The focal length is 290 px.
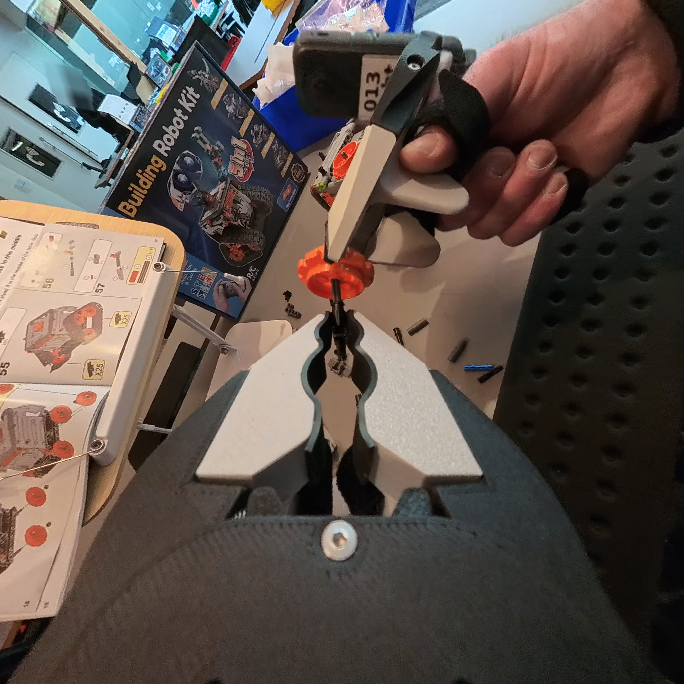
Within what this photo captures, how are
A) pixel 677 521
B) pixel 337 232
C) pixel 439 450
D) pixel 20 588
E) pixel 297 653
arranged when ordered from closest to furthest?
pixel 297 653
pixel 439 450
pixel 337 232
pixel 677 521
pixel 20 588

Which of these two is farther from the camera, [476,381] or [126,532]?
[476,381]

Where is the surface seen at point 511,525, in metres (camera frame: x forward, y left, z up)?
(0.055, -0.032, -0.035)

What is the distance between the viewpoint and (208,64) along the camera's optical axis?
0.402m

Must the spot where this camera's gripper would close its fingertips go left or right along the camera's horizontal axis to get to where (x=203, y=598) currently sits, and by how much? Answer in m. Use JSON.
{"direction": "left", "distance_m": 0.021}

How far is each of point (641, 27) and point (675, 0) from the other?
0.044ft

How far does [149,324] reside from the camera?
0.301m

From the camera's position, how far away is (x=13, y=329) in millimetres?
281

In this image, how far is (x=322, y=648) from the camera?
0.039 meters

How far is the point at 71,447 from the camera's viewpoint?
24.3cm

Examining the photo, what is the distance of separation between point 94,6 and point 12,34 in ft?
4.683

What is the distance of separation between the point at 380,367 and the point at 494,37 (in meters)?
0.556

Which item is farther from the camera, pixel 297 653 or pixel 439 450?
pixel 439 450

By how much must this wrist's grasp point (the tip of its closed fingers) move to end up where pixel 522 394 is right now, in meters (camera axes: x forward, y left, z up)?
(0.072, -0.140, -0.056)

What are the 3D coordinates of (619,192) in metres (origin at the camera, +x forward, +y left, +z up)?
(0.231, -0.223, 0.120)

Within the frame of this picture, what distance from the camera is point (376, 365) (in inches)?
3.76

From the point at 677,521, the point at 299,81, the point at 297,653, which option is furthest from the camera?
the point at 299,81

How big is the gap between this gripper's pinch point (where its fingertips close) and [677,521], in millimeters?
221

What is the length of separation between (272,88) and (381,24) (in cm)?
19.3

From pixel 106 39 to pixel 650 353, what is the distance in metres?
7.540

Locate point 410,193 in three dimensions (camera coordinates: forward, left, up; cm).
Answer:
(13.6, -3.2, 7.0)

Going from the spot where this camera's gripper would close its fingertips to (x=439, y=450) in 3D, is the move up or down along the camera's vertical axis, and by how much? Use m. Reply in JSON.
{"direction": "down", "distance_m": 0.041}

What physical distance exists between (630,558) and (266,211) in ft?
1.886

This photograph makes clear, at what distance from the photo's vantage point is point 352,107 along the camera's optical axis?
8.20 inches

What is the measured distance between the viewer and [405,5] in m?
0.455

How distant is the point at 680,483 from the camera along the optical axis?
16.8cm

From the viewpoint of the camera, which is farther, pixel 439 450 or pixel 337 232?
pixel 337 232
